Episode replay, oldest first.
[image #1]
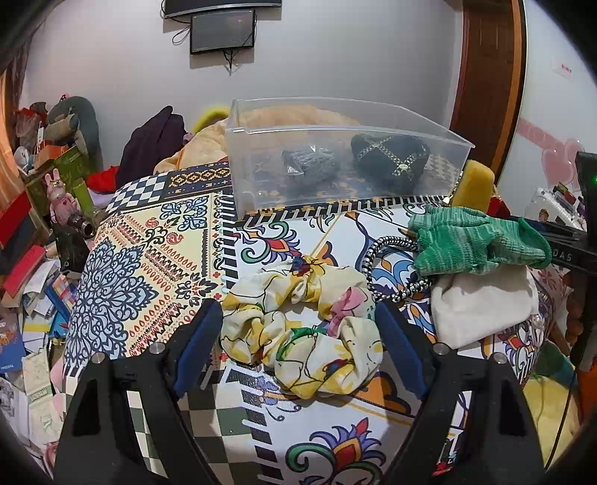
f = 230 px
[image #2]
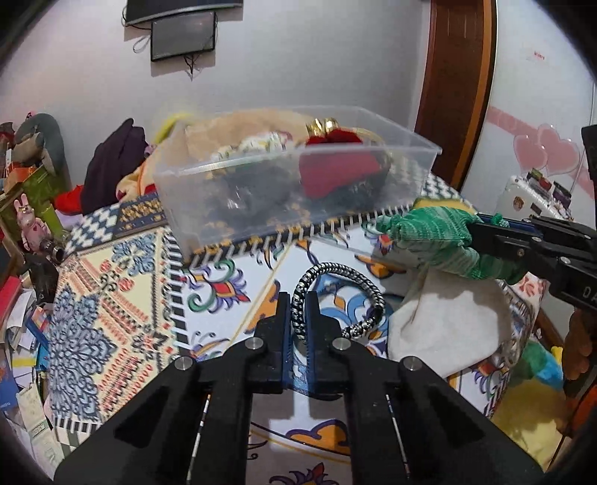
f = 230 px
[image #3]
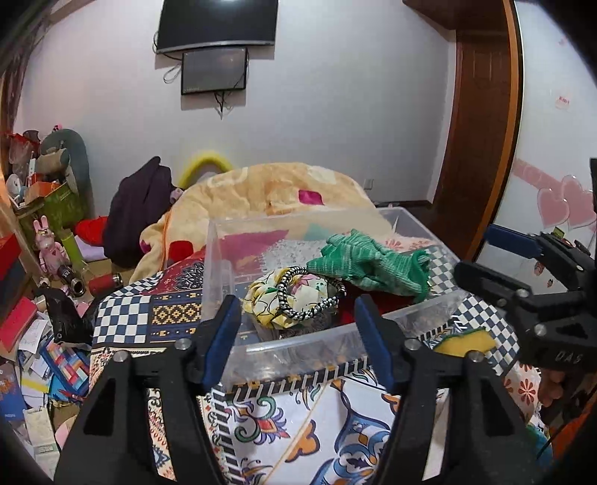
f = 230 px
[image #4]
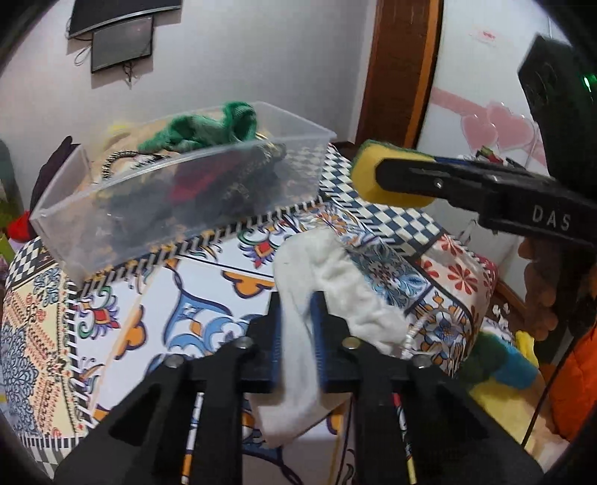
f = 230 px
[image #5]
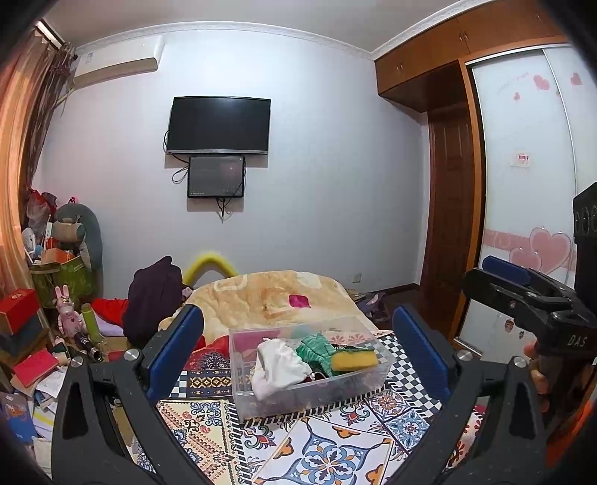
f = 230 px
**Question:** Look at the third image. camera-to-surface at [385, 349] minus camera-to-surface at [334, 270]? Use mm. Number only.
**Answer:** -121

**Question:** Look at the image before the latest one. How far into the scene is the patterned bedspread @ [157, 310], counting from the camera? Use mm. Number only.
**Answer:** 131

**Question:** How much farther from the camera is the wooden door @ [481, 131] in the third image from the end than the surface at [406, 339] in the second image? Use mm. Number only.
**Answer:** 1221

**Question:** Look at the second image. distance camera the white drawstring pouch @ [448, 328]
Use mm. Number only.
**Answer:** 114

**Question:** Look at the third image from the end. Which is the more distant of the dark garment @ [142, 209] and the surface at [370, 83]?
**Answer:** surface at [370, 83]

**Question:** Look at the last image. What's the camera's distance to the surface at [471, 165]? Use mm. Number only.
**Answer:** 1588

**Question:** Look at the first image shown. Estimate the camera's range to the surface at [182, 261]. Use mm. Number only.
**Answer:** 152

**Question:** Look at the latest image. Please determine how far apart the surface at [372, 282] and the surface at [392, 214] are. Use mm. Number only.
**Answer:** 697

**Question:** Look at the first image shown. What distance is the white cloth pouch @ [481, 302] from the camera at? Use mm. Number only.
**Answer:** 112

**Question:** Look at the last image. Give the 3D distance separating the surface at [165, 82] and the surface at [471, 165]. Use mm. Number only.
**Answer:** 2669

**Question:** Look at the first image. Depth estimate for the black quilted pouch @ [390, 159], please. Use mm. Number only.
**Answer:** 182

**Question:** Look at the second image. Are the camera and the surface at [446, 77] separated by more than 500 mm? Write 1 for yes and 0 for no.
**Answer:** 1

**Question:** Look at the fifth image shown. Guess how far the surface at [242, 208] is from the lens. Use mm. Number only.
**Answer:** 1613

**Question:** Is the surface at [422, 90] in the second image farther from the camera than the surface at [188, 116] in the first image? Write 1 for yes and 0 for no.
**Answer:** 1

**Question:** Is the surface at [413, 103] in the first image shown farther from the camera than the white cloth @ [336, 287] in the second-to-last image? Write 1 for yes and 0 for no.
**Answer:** 1

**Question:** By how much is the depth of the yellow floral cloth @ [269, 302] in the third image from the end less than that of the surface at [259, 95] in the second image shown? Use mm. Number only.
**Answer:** 1139

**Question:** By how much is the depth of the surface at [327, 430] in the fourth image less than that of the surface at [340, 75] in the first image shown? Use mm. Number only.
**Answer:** 1227

